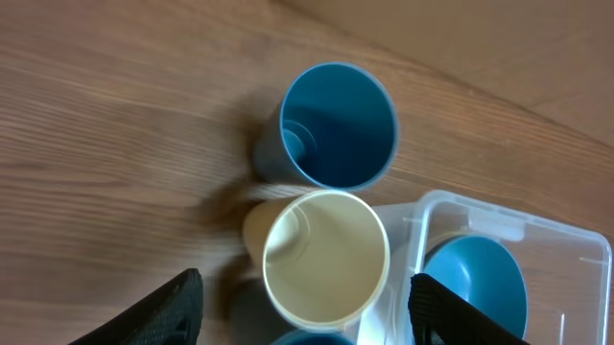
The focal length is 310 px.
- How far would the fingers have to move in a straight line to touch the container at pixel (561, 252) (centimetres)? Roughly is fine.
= 44
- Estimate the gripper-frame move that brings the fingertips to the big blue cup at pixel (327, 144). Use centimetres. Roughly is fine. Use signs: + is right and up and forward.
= [2, -5, 24]
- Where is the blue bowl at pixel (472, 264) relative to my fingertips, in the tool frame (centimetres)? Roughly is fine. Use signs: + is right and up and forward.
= [21, -20, 23]
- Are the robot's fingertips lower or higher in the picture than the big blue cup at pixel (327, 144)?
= Lower
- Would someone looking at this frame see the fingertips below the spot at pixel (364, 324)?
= No
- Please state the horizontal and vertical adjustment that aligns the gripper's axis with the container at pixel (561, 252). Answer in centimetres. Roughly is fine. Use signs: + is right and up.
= [32, -19]
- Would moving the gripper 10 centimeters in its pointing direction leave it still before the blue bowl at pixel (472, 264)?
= Yes
